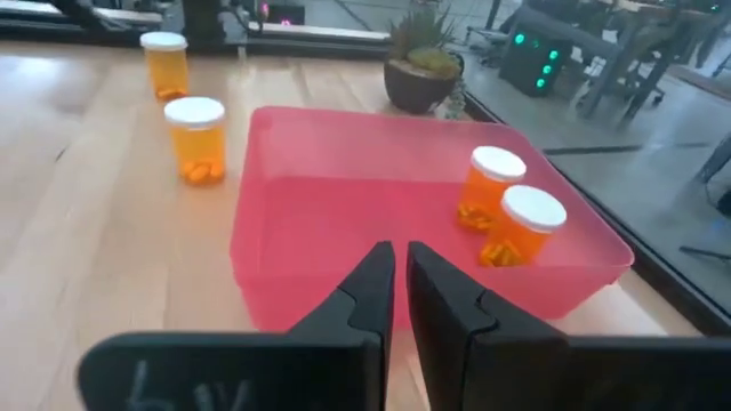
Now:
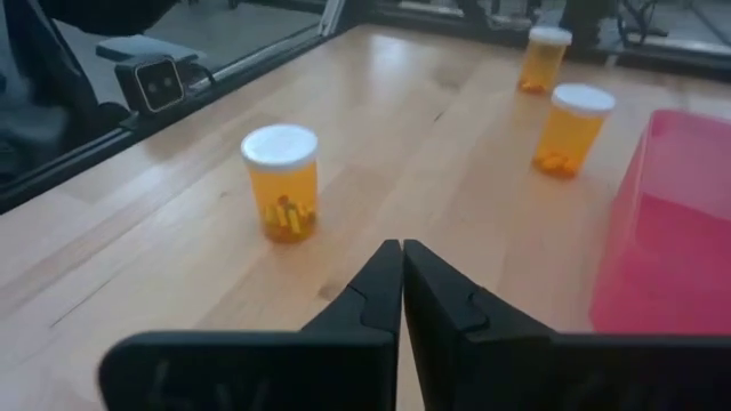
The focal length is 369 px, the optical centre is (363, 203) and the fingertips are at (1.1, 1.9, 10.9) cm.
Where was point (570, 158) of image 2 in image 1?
[213, 163]
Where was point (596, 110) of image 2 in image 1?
[210, 120]
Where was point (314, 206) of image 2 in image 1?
out of view
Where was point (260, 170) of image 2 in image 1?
out of view
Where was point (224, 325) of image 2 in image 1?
out of view
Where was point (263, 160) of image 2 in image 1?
out of view
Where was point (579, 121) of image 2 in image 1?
[200, 133]
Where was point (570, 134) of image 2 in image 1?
[199, 145]
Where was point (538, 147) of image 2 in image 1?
[180, 162]
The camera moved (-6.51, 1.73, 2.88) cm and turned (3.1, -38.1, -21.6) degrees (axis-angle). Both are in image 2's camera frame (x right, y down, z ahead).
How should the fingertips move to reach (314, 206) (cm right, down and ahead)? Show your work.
In image 1: out of view, so can't triangulate
Depth by eye: about 24.1 cm
Right of the camera = (x - centre x) * depth / focal length = (314 - 363) * 24.1 / 369 = -3.2 cm
Down from the camera = (y - centre y) * depth / focal length = (206 - 203) * 24.1 / 369 = 0.2 cm
From the fingertips = (right, down, depth) - fingertips = (-3.2, 0.2, 24.1) - (1.1, 1.9, 10.9) = (-4.3, -1.7, 13.2) cm
Between the fingers? no
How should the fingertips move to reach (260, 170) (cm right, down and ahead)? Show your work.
In image 1: out of view, so can't triangulate
Depth by eye: about 20.3 cm
Right of the camera = (x - centre x) * depth / focal length = (260 - 363) * 20.3 / 369 = -5.7 cm
Down from the camera = (y - centre y) * depth / focal length = (170 - 203) * 20.3 / 369 = -1.8 cm
From the fingertips = (right, down, depth) - fingertips = (-5.7, -1.8, 20.3) - (1.1, 1.9, 10.9) = (-6.8, -3.7, 9.4) cm
Between the fingers? no
